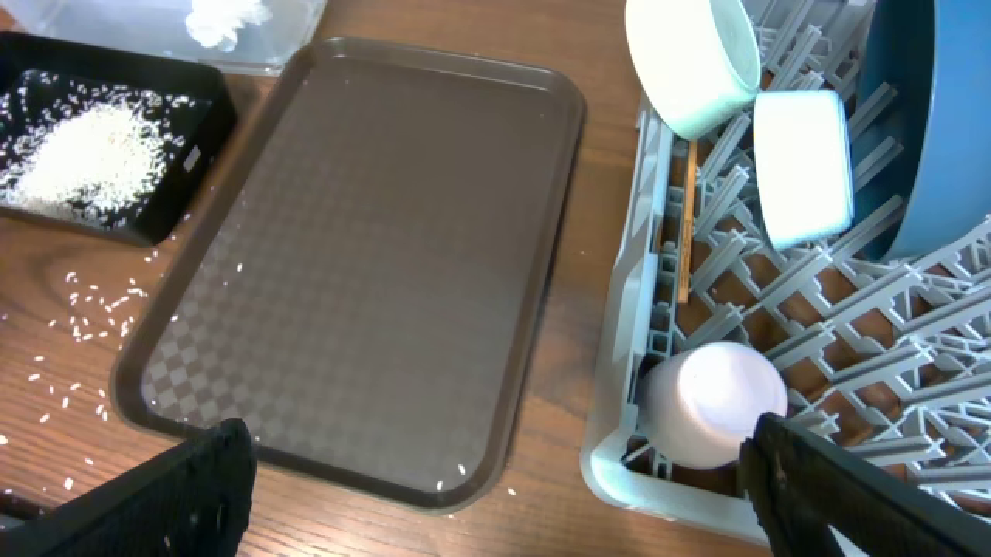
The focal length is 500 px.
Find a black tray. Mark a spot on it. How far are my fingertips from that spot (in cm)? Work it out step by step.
Where the fingertips would meet: pixel (489, 460), depth ≈ 9.5 cm
Black tray: pixel (352, 291), depth ≈ 40.6 cm
Forward = object depth - fingertip depth = 40.6 - 9.5 = 31.1 cm
Right of the fingertips ≈ -11.2 cm
Down from the fingertips ≈ -2.2 cm
Total distance = √(forward² + right² + down²) = √(31.1² + (-11.2)² + (-2.2)²) = 33.1 cm
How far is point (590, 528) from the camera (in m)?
0.33
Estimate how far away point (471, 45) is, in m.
0.53
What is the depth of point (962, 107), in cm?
24.8
